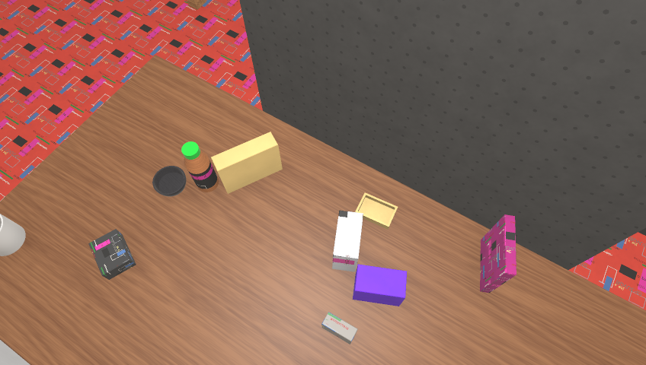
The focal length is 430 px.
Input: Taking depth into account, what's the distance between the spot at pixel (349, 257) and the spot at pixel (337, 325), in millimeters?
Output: 113 mm
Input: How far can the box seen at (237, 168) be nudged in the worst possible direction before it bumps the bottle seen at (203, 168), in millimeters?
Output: 6 mm
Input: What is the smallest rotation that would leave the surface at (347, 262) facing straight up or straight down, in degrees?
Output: 90 deg
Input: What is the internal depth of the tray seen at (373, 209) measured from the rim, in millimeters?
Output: 11 mm
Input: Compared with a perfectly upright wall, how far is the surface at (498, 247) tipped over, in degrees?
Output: 0 deg
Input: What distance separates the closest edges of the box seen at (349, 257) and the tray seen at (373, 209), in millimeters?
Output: 25 mm
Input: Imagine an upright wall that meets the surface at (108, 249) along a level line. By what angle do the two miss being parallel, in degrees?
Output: 90 deg
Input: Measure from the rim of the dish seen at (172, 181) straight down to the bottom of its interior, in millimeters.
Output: 16 mm
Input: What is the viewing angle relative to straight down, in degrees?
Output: 27 deg
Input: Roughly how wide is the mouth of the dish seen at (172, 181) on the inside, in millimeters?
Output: 60 mm
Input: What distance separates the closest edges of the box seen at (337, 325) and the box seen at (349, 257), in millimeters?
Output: 85 mm
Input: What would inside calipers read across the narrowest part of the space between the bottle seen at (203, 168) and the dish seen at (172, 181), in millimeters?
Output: 17 mm
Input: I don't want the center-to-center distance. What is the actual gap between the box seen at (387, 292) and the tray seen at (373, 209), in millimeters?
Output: 97 mm
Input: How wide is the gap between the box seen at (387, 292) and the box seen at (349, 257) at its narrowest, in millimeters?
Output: 5 mm
